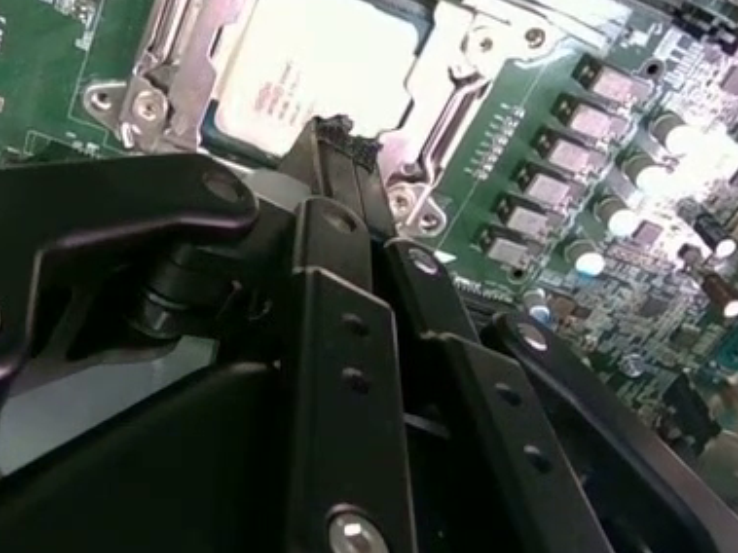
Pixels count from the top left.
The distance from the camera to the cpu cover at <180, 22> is 17.4 centimetres.
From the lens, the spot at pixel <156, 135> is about 19.1 centimetres away.
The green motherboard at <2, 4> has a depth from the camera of 17.3 centimetres.
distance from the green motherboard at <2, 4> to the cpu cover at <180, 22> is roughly 4.5 centimetres
